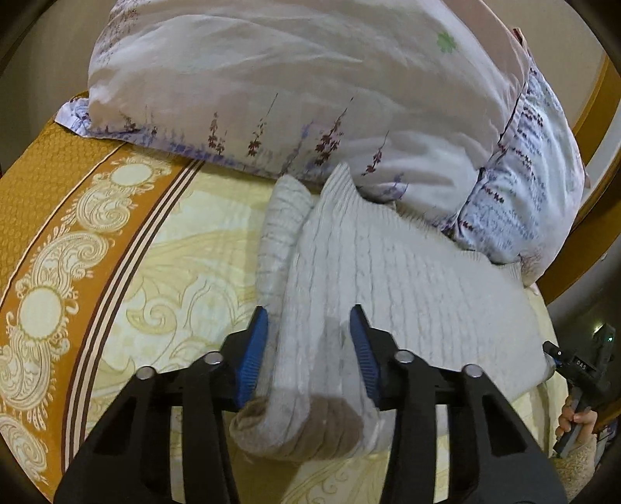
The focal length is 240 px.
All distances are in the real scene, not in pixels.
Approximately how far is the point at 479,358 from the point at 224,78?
1.051ft

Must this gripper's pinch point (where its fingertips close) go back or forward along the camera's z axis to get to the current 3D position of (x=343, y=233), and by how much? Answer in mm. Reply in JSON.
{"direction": "forward", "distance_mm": 47}

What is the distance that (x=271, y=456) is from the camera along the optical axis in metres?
0.077

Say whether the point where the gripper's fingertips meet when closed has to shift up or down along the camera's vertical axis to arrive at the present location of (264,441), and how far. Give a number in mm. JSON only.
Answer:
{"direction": "down", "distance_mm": 45}

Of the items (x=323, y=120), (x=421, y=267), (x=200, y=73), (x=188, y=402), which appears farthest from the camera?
(x=421, y=267)

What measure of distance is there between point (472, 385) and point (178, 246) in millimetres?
178

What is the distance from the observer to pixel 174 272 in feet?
0.443

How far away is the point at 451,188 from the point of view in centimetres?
24.5

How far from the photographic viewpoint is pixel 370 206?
0.232 metres

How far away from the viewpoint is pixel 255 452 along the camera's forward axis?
0.077m

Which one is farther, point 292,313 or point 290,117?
point 290,117

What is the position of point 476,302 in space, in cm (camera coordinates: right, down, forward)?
(18.3, 5.5, 21.2)

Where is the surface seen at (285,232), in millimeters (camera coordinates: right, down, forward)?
(-16, -13, 158)

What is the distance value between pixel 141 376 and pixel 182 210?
139 mm

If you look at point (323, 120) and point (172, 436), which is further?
point (323, 120)

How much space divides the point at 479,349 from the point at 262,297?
20.1cm

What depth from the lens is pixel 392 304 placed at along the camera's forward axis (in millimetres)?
158

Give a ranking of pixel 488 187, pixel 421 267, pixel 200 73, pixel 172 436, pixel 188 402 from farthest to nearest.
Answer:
pixel 488 187, pixel 421 267, pixel 200 73, pixel 172 436, pixel 188 402

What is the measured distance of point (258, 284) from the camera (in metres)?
0.140

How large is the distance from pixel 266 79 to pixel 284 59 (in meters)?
0.021

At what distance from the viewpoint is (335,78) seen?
14.9cm

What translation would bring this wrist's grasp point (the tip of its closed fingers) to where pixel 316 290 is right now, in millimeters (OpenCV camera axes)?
(4, -13, 5)

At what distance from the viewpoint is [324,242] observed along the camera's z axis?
0.528 feet

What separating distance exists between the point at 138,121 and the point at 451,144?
0.342 metres

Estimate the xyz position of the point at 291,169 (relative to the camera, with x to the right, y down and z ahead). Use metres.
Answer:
(-0.018, -0.081, 0.224)

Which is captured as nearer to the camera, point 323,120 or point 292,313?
point 292,313

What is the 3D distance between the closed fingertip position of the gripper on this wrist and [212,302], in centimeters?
5.9
